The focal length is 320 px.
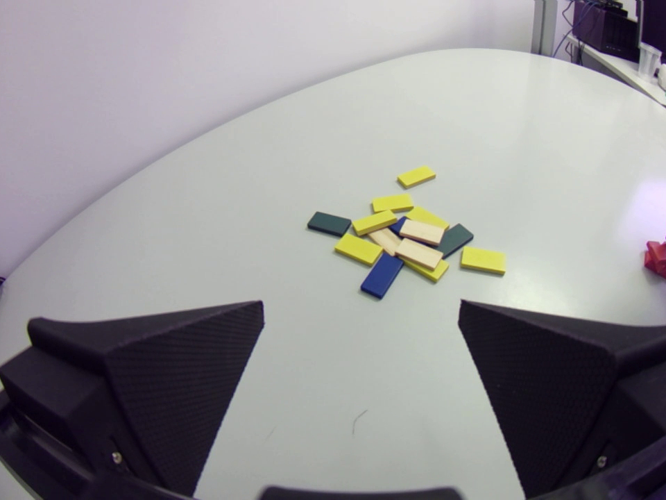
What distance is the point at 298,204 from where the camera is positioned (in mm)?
362

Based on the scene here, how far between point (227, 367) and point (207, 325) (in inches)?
0.72

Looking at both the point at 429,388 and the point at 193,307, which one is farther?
the point at 193,307

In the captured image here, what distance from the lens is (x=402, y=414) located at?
19.8 centimetres

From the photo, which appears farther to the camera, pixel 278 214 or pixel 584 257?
pixel 278 214

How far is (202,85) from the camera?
0.51 m

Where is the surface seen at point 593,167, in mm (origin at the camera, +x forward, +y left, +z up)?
(319, -363, 110)

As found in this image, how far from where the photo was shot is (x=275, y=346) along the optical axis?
0.25m

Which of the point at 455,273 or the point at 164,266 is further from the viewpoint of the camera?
the point at 164,266

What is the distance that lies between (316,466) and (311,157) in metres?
0.37

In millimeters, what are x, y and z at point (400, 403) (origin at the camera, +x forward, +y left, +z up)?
(203, -46, -111)

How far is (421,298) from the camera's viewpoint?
256mm

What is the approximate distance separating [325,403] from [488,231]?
21.9 cm

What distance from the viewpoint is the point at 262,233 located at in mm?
341

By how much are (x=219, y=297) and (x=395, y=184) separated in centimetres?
22.9

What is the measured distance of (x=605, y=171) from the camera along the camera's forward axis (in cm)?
30.7

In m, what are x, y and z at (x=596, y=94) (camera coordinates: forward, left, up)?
(0.463, -0.600, 0.347)

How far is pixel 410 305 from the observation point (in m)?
0.25

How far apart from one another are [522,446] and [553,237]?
274 millimetres

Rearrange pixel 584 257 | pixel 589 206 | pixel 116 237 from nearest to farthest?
pixel 584 257 < pixel 589 206 < pixel 116 237

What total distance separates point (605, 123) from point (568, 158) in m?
0.21

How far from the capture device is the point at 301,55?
0.58 m

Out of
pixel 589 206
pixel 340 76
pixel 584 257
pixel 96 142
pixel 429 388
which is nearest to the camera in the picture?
pixel 429 388
